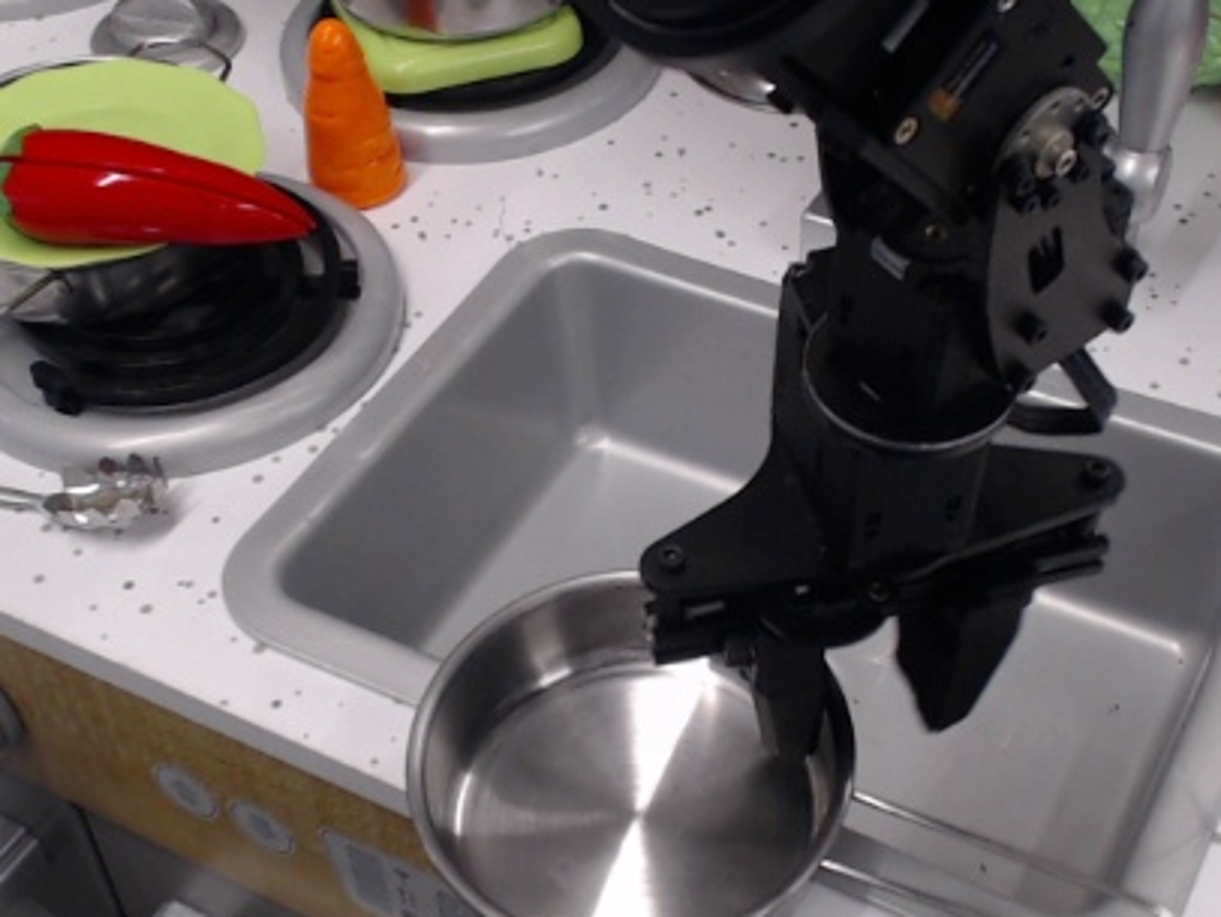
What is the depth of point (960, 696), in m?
0.406
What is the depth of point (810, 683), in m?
0.384
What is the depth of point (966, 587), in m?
0.385
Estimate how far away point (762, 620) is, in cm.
37.3
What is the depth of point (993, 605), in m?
0.382
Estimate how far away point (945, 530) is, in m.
0.363
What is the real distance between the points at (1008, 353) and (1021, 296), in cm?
1.3
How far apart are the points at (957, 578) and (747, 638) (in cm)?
4.6
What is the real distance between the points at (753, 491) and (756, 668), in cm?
3.7
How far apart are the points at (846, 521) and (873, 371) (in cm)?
3.5
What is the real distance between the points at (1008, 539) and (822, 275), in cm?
7.2
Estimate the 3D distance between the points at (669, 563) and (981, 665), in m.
0.080
